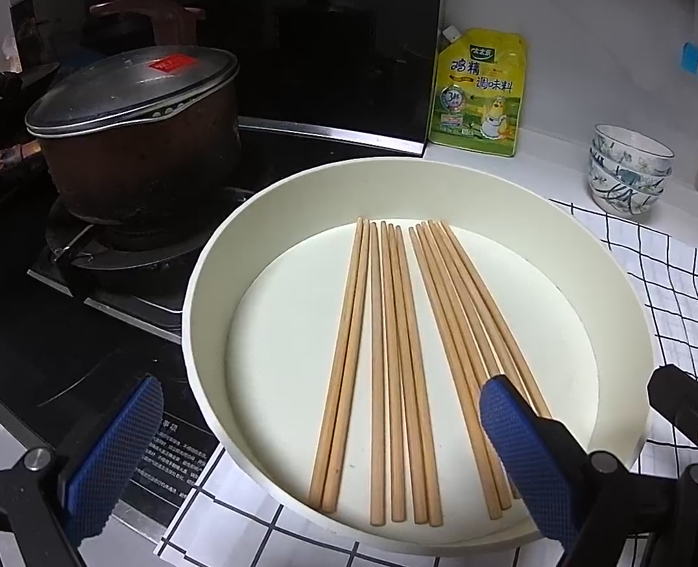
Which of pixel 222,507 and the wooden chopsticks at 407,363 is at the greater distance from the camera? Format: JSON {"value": "wooden chopsticks at 407,363"}
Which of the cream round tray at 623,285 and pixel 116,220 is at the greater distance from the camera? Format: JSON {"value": "pixel 116,220"}
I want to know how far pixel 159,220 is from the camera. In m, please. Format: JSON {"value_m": 0.287}
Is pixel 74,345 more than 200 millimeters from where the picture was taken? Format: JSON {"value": true}
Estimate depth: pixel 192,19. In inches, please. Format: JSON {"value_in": 11.3}
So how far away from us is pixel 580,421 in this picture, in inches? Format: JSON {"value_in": 8.6}
